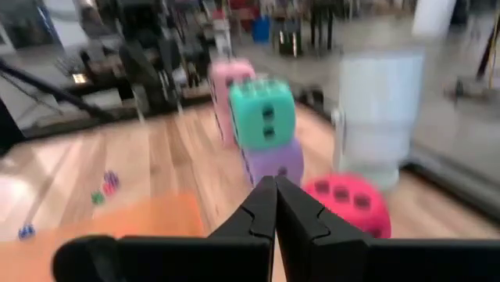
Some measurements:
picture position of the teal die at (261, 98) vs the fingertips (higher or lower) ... higher
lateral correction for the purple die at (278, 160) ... right
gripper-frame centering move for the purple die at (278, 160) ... 0.029 m right / 0.098 m down
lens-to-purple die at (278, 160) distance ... 0.368 m
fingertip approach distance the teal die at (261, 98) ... 0.228 m
